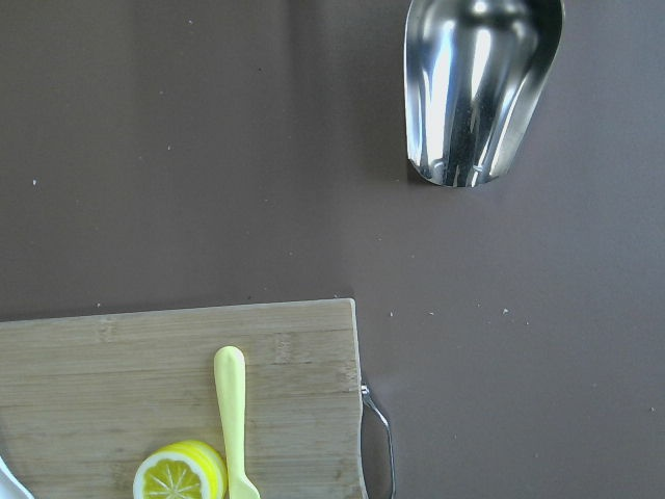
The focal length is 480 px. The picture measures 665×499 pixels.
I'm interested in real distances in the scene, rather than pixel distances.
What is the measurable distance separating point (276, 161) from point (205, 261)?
94 millimetres

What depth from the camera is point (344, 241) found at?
35.6cm

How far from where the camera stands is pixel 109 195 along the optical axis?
0.374m

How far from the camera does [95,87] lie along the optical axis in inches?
14.68

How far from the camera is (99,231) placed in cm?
37.6

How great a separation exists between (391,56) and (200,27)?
0.479 ft

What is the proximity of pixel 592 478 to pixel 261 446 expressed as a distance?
239 millimetres

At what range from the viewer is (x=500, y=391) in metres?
0.347

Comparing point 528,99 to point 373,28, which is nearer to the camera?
point 528,99

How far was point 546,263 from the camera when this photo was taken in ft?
1.120

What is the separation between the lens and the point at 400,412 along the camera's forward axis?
1.164 feet

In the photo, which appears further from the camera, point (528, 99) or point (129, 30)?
point (129, 30)

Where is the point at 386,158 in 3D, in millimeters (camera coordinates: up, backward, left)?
(65, -351, -38)

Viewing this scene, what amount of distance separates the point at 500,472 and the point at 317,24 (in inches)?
13.93

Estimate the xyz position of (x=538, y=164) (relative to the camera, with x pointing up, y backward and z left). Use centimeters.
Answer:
(5.9, -34.0, -14.5)

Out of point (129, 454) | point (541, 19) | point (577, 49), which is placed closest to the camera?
point (541, 19)

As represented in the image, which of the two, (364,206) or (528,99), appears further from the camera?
(364,206)

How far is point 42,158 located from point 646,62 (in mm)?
453

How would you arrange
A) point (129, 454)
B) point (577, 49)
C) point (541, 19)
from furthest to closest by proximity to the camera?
point (129, 454) → point (577, 49) → point (541, 19)

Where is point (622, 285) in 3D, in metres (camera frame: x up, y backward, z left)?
(-0.026, -0.336, -0.203)

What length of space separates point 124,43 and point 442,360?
1.115ft

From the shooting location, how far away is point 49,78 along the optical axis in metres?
0.376

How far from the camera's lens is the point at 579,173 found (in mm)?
337
